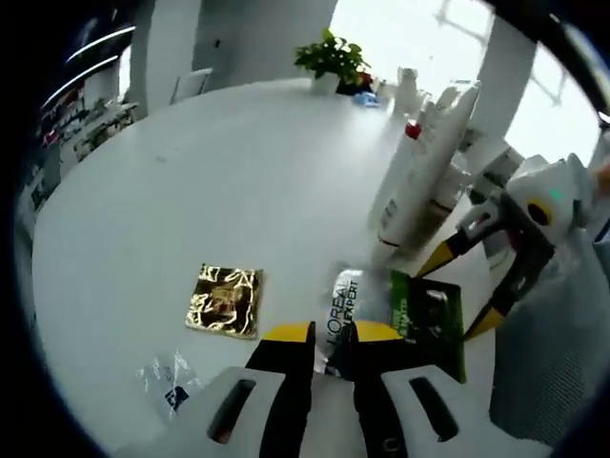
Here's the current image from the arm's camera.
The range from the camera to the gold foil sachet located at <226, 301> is 5.9 inches.
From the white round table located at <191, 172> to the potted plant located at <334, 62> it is 34.0 inches.
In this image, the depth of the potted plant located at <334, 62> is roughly 27.0 inches.
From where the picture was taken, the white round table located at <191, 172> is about 10.0 inches away.
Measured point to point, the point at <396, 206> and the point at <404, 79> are 36.0 inches apart.
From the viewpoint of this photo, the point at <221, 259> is 6.9 inches away.
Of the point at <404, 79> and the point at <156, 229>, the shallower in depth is the point at <156, 229>.
